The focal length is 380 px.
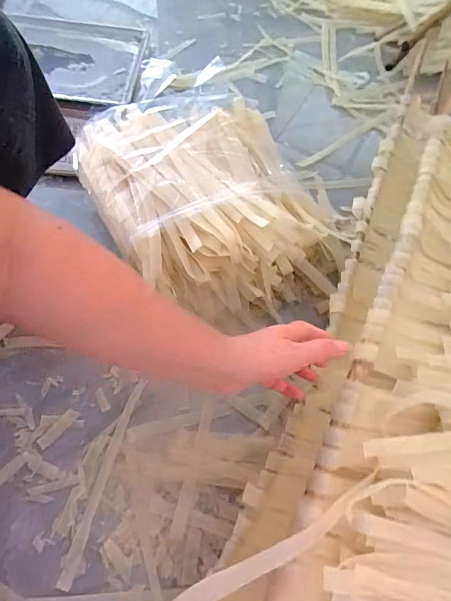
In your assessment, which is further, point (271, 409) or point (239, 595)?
point (271, 409)

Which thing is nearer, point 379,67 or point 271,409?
point 271,409

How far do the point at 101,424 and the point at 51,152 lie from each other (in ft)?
1.248

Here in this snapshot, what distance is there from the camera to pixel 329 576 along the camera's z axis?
13.64 inches

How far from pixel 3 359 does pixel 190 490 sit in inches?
13.70

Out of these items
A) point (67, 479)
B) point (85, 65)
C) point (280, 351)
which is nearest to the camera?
point (280, 351)

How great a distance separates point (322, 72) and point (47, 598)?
115.2 centimetres

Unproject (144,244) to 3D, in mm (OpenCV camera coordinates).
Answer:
(-119, -82, 536)

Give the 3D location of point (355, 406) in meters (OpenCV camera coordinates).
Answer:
(0.128, 0.105, 0.404)

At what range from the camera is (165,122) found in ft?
2.048

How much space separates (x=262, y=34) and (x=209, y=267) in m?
0.784

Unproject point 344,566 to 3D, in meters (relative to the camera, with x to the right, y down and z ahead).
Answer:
(0.102, 0.233, 0.358)

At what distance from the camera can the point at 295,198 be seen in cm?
66.8

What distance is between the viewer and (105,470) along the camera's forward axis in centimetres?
53.5

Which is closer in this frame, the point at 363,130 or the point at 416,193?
the point at 416,193

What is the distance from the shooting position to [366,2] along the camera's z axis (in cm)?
104.0

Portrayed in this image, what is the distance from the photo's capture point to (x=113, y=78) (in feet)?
2.389

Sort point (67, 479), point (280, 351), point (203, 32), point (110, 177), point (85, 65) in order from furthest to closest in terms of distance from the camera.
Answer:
1. point (203, 32)
2. point (85, 65)
3. point (110, 177)
4. point (67, 479)
5. point (280, 351)

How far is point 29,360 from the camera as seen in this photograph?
58.4cm

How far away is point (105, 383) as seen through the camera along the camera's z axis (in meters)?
0.588

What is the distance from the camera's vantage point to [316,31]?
1.022 meters

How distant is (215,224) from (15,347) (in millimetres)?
370

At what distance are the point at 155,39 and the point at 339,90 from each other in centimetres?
50.7
